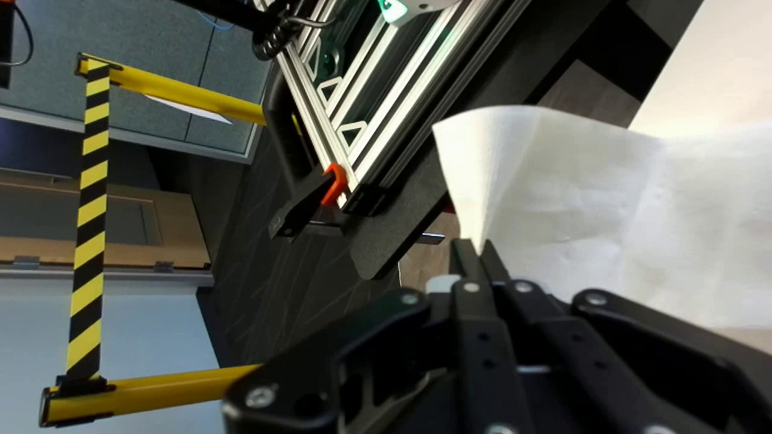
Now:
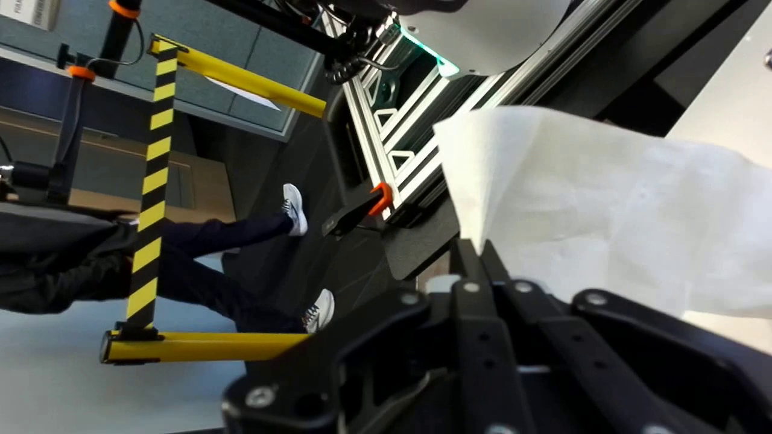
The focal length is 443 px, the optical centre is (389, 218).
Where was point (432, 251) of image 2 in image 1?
[402, 239]
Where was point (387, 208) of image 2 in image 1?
[342, 194]
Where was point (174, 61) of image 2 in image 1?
[105, 80]
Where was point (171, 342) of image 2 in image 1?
[125, 391]
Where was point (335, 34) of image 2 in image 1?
[265, 6]
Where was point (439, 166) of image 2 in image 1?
[397, 131]
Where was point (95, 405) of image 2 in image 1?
out of view
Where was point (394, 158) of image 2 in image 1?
[344, 133]
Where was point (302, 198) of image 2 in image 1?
hidden
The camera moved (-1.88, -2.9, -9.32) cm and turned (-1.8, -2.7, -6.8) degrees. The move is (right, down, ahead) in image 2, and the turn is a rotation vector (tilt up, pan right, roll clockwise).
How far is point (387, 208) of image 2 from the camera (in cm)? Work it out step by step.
Same point in image 1: (342, 194)
Lens distortion: small
Without the rotation = (342, 194) rotated by (1.8, 2.7, 6.8) degrees = (367, 176)
Parallax in y = 176 − 208 = -32 px
Pixels from centre = 176 − 218 = -42 px
Depth = (focal length × move down − pixels from centre × move ahead) ÷ parallax = (443 × (-2.9) − (-42) × (-9.32)) ÷ (-32) = (-1284.7 − 391.44) ÷ (-32) = -1676.14 ÷ (-32) = 52.4 cm
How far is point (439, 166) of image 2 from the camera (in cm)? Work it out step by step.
Same point in image 1: (397, 131)
Lens distortion: small
Without the rotation = (397, 131) rotated by (1.8, 2.7, 6.8) degrees = (429, 119)
Parallax in y = 119 − 166 = -47 px
Pixels from centre = 119 − 218 = -99 px
Depth = (focal length × move down − pixels from centre × move ahead) ÷ parallax = (443 × (-2.9) − (-99) × (-9.32)) ÷ (-47) = (-1284.7 − 922.68) ÷ (-47) = -2207.38 ÷ (-47) = 47.0 cm
